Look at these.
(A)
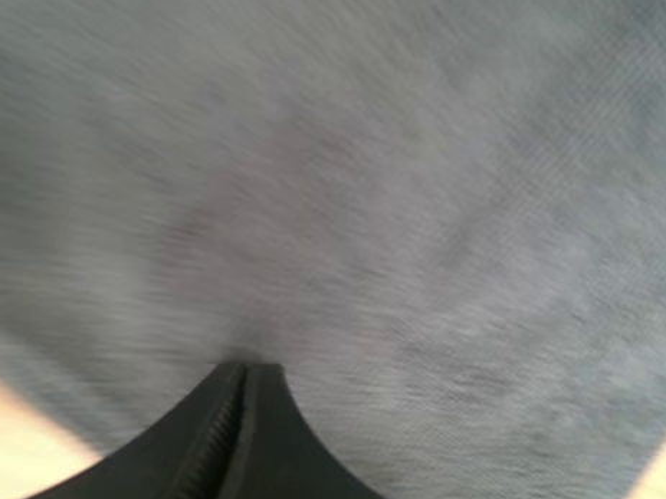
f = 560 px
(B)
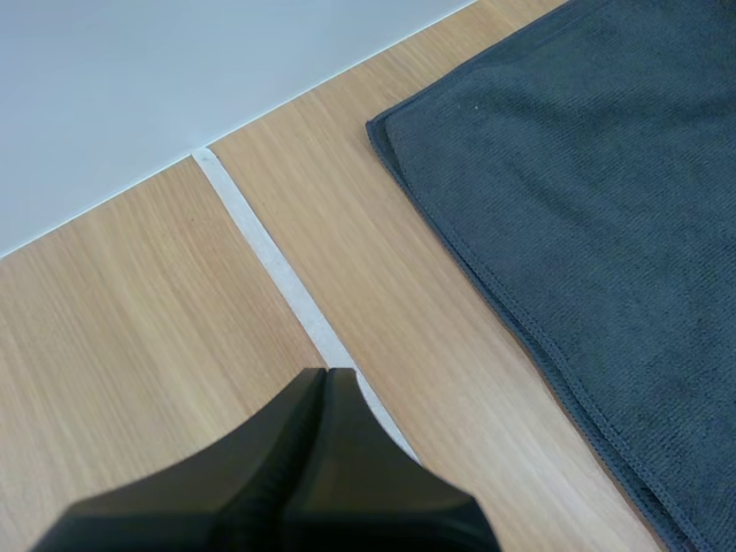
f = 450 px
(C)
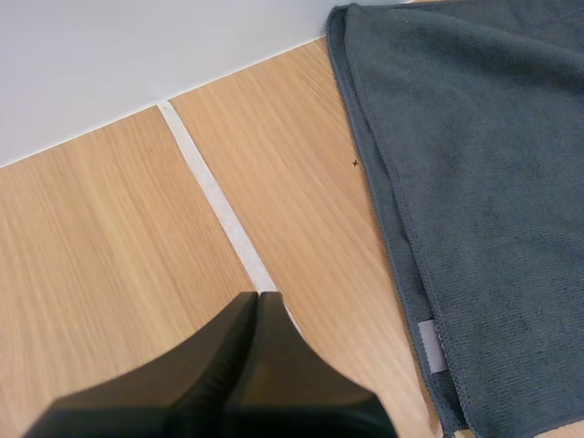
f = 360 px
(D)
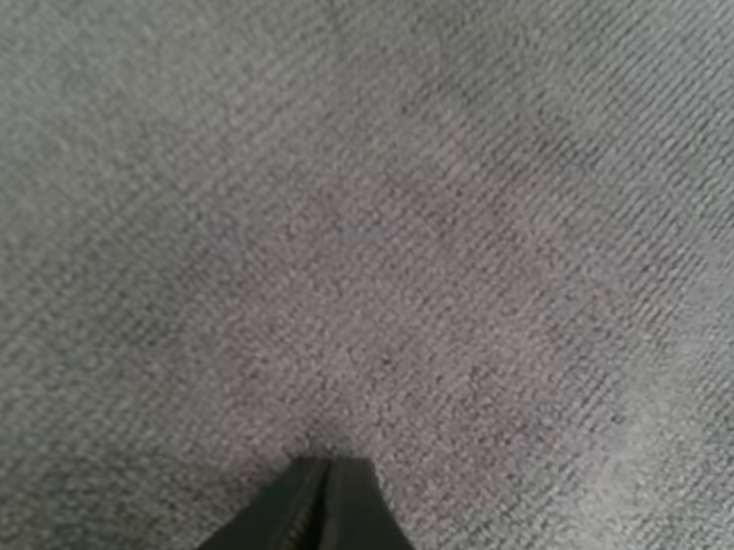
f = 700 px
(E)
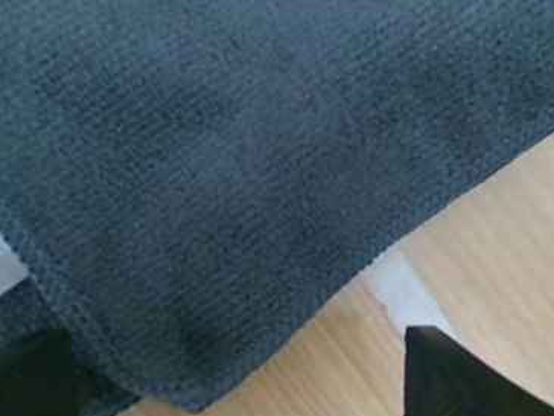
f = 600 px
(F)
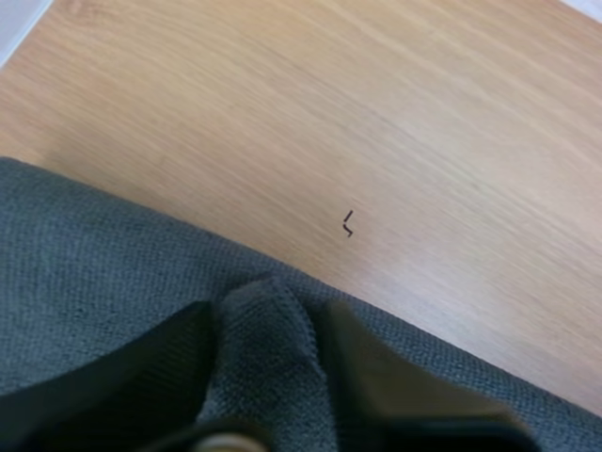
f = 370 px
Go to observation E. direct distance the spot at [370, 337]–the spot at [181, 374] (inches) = 1.8
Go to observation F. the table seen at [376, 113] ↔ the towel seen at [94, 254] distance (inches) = 4.4
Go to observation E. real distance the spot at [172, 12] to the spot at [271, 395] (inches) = 3.6
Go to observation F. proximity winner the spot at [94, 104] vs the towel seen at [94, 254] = towel seen at [94, 254]
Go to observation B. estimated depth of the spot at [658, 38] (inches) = 11.2
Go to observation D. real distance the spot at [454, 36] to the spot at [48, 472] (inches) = 5.2
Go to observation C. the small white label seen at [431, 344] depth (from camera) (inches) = 9.1
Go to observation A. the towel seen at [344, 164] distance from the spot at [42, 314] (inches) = 2.7
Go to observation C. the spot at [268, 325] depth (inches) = 3.7
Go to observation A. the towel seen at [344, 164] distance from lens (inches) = 4.9
